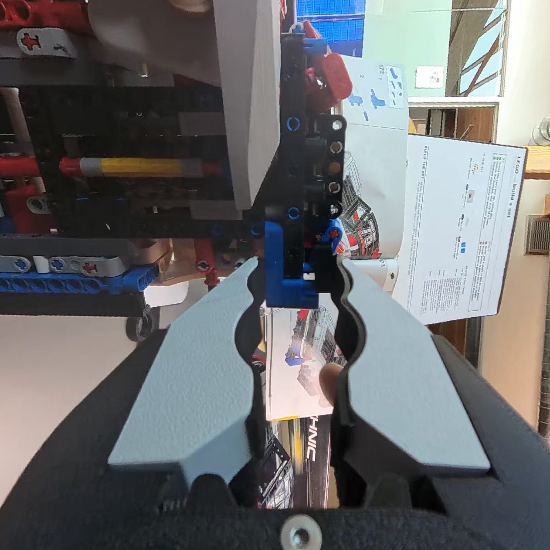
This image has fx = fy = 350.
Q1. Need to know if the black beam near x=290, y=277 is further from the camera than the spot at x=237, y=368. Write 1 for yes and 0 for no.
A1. 1

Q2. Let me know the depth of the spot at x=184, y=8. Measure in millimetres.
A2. 105

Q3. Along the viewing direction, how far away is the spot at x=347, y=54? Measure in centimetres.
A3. 420.2

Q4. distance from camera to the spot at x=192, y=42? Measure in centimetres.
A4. 11.3

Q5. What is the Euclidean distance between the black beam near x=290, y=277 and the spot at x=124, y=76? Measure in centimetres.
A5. 9.0

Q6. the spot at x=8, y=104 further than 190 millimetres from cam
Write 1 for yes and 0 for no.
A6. 0

